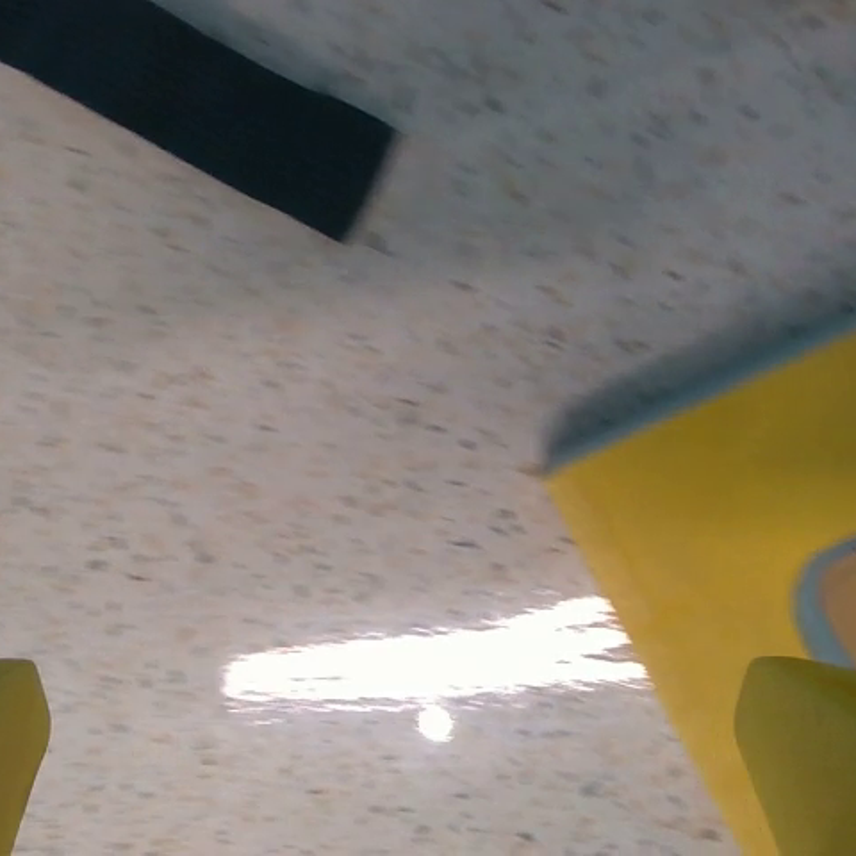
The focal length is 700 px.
[request] Work out how much the end effector should move sideways and vertically to point at the black strap at [163, 106]. In inches, please.
[reply] 1.9 left and 2.7 up
[request] Work out how much the end effector should move sideways and vertically to point at the yellow book at [769, 516]. In inches, please.
[reply] 2.8 right and 0.0 up
[request] Robot self-check: advance 6 inches in gripper direction; still short of the black strap at [163, 106]? Write 1 for yes and 0 for no.
[reply] 0
[request] With 0.8 inches more along my pointing direction, would I still be short of the yellow book at [769, 516]? Write 1 for yes and 0 for no.
[reply] 1
